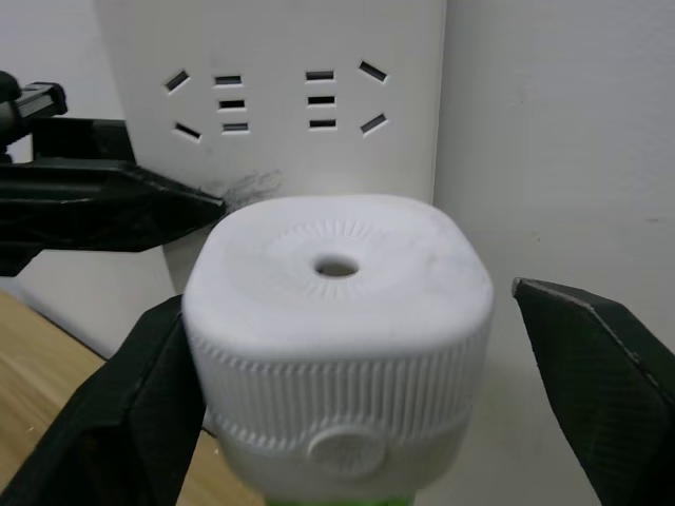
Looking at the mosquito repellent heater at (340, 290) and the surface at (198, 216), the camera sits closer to the mosquito repellent heater at (340, 290).
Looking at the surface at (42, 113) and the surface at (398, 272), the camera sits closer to the surface at (398, 272).
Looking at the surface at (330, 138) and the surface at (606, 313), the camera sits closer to the surface at (606, 313).
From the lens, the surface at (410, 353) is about 6 cm away.
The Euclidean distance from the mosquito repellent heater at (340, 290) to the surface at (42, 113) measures 15 cm.
